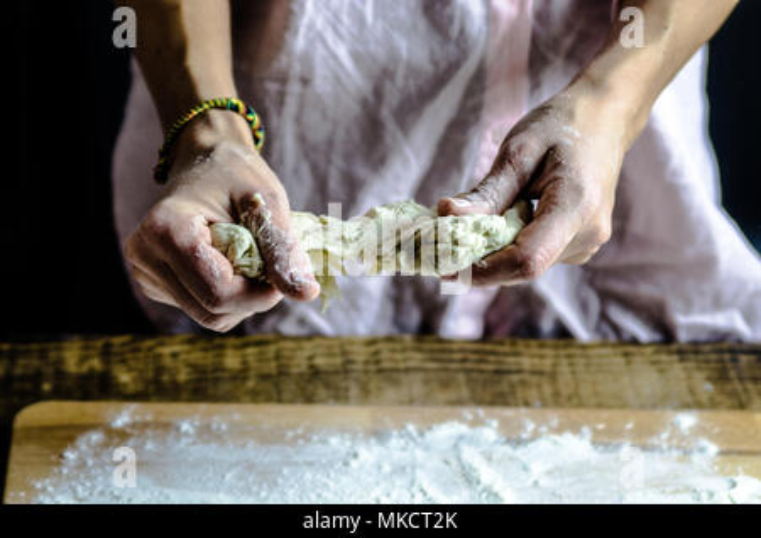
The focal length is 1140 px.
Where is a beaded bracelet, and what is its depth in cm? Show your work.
Pixel: (193, 114)
Edge pixels: (159, 151), (252, 109)
Apparent span = √((252 − 159)² + (151 − 109)²) = 102 px
True span ≈ 7.2 cm
Distance from the camera = focal length × true span ÷ apparent span = 1140 × 7.2 ÷ 102 = 80.5 cm
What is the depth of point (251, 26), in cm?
85.2
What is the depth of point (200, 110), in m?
0.789
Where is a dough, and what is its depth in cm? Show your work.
Pixel: (381, 242)
Edge pixels: (218, 249), (523, 225)
Apparent span = √((523 − 218)² + (249 − 225)²) = 306 px
True span ≈ 20.2 cm
Distance from the camera = focal length × true span ÷ apparent span = 1140 × 20.2 ÷ 306 = 75.3 cm
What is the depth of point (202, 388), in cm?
90.0
